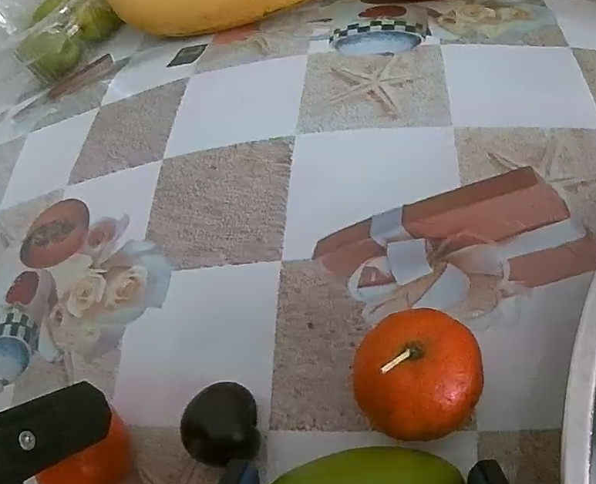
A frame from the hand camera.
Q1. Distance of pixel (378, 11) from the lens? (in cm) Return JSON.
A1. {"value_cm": 24.8}

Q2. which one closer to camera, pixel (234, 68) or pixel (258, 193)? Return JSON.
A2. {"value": "pixel (258, 193)"}

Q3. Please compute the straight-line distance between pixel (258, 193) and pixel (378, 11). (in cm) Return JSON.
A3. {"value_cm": 14.0}

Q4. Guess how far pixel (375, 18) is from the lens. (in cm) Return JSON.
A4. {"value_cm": 24.3}

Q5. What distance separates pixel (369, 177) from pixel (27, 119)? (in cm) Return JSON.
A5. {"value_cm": 27.2}

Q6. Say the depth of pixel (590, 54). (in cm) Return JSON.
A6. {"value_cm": 19.5}

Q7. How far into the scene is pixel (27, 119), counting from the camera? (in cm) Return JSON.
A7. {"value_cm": 30.7}

